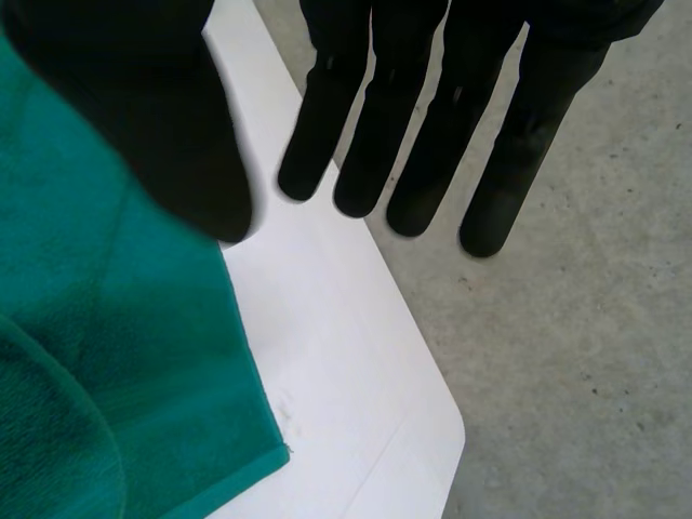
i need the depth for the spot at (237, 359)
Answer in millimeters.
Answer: ~365 millimeters
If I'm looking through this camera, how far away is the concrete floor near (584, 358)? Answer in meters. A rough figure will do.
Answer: ~0.63 meters
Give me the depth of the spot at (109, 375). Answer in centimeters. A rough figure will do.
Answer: ~28 centimeters
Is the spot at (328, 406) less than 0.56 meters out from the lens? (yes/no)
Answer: Yes
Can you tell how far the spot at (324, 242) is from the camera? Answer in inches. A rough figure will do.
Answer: ~23 inches
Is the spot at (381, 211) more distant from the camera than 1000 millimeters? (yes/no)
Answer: No
